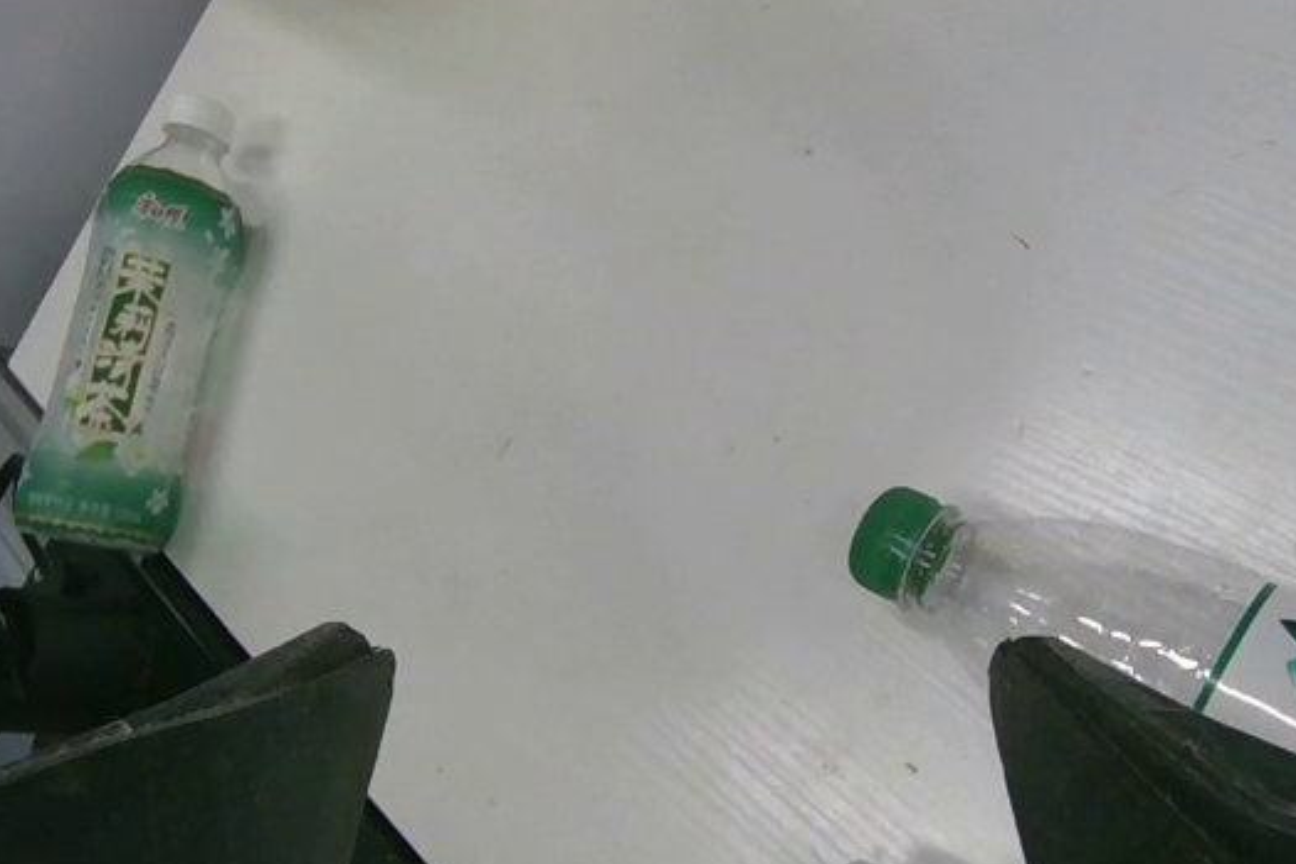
<question>To blur out the green-cap bottle at <1270, 675> for privacy, which half of the image can stay sharp, right or left?</question>
<answer>left</answer>
<question>Would the green bottle at <134, 341> have to move rightward in the image to sit directly above or below the green-cap bottle at <1270, 675>?</question>
<answer>yes</answer>
<question>If this photo were rotated 360 degrees, which side would the green bottle at <134, 341> be on, left or right?</question>
<answer>left</answer>
